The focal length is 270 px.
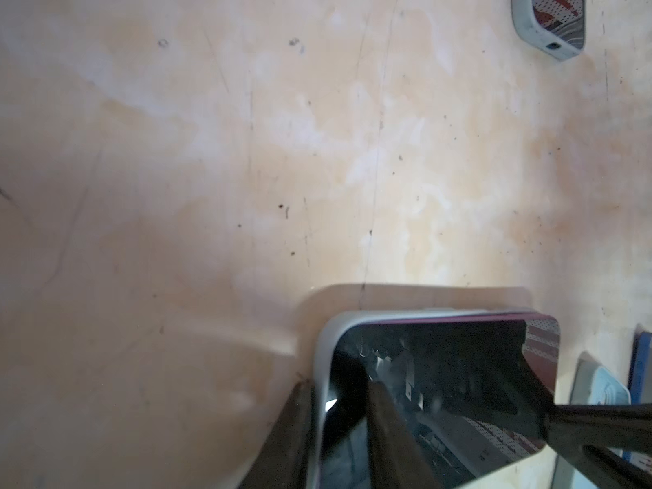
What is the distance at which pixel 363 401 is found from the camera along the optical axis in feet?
0.325

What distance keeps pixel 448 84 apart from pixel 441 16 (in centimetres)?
3.0

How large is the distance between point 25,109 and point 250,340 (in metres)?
0.078

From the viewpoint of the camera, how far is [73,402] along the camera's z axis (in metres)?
0.072

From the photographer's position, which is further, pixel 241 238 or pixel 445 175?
pixel 445 175

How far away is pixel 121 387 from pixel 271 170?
0.234 feet

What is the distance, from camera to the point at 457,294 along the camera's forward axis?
5.37 inches

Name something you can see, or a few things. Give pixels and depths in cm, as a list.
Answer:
- grey phone case [321, 360]: 9.5 cm

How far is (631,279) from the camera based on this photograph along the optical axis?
9.91 inches

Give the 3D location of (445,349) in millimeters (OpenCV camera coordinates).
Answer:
(52, 43, 117)

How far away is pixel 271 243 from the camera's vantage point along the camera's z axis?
0.309ft

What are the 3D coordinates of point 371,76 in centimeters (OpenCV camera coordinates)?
(1.9, -6.5, 11.2)

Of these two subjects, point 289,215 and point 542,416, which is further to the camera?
point 542,416

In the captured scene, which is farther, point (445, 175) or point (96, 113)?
point (445, 175)

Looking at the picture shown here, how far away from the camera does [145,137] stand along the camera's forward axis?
0.257 ft

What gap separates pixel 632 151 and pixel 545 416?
0.881 ft

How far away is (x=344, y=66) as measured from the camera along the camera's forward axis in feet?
0.348

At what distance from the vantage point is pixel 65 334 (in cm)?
7.2
